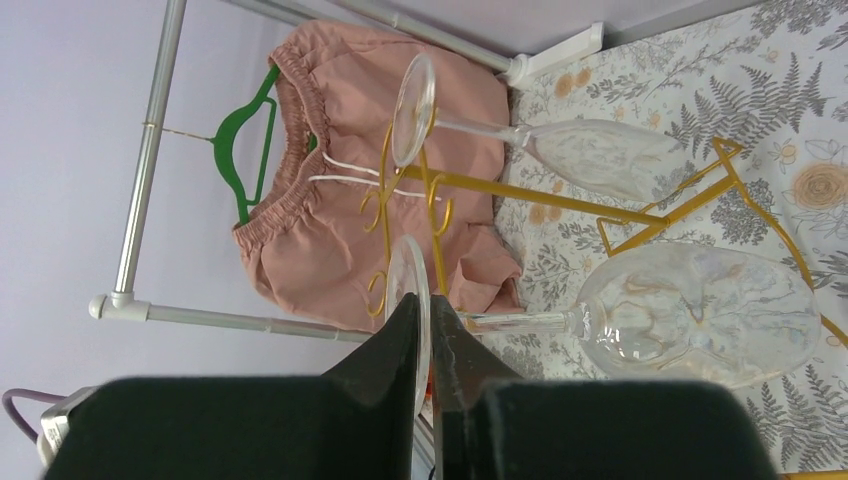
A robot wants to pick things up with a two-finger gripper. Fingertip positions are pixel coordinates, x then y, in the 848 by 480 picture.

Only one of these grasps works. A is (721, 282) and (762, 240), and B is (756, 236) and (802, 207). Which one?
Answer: B

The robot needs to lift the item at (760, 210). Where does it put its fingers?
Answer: [[762, 225], [786, 210]]

